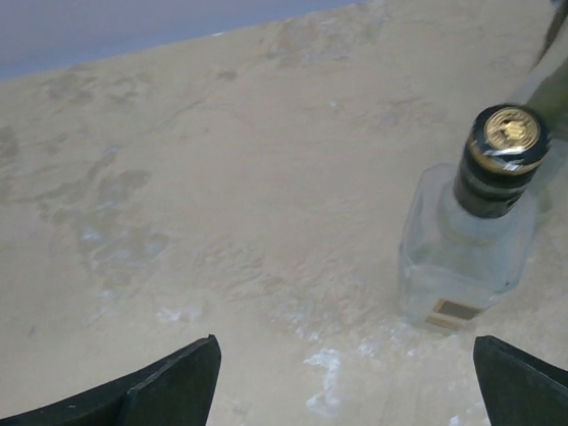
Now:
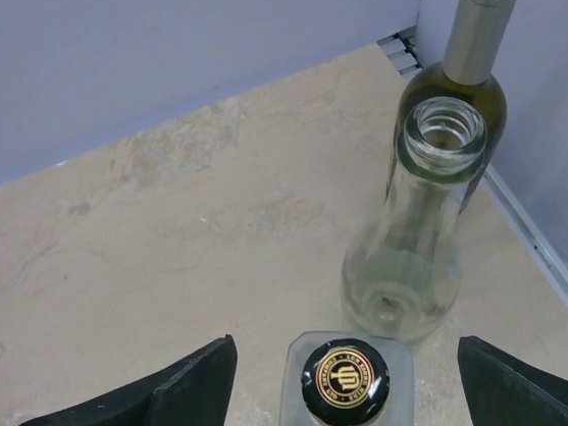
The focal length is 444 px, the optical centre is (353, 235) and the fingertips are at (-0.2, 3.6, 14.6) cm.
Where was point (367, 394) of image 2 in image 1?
[530, 146]
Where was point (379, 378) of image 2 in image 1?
[541, 138]
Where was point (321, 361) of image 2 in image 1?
[491, 116]
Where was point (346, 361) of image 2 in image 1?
[515, 117]
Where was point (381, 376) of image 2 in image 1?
[543, 137]
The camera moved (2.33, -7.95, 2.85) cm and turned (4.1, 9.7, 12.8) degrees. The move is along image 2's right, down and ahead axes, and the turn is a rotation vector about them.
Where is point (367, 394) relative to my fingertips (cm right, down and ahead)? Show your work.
Same point in image 1: (530, 146)
Lens distortion: small
Corrected for the turn = (530, 146) rotated by (-4.1, -9.7, -12.8) degrees = (428, 155)
Parallax in y = 155 − 394 = -239 px
Pixels from centre = 155 − 235 = -80 px
Depth = (focal length × move down − pixels from centre × move ahead) ÷ parallax = (444 × (-7.95) − (-80) × 2.85) ÷ (-239) = (-3529.8 − (-228)) ÷ (-239) = -3301.8 ÷ (-239) = 13.8 cm
Right of the camera = (x − centre x) × depth ÷ focal length = (367 − 353) × 13.8 ÷ 444 = 0.4 cm
Down from the camera = (y − centre y) × depth ÷ focal length = (394 − 235) × 13.8 ÷ 444 = 4.9 cm
From the fingertips = (right, down, depth) − fingertips = (0.4, 4.9, 13.8) − (-0.2, 3.6, 14.6) = (0.6, 1.3, -0.8) cm
Between the fingers? yes
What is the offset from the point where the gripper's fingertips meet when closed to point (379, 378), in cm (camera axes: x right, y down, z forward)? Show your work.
Same point in image 1: (541, 138)
Lens distortion: small
Corrected for the turn = (541, 138) rotated by (-4.1, -9.7, -12.8) degrees = (435, 146)
Parallax in y = 146 − 378 = -232 px
Pixels from centre = 146 − 235 = -89 px
Depth = (focal length × move down − pixels from centre × move ahead) ÷ parallax = (444 × (-7.95) − (-89) × 2.85) ÷ (-232) = (-3529.8 − (-253.65)) ÷ (-232) = -3276.15 ÷ (-232) = 14.1 cm
Right of the camera = (x − centre x) × depth ÷ focal length = (379 − 353) × 14.1 ÷ 444 = 0.8 cm
Down from the camera = (y − centre y) × depth ÷ focal length = (378 − 235) × 14.1 ÷ 444 = 4.5 cm
From the fingertips = (right, down, depth) − fingertips = (0.8, 4.5, 14.1) − (-0.2, 3.6, 14.6) = (1.0, 0.9, -0.5) cm
Between the fingers? yes
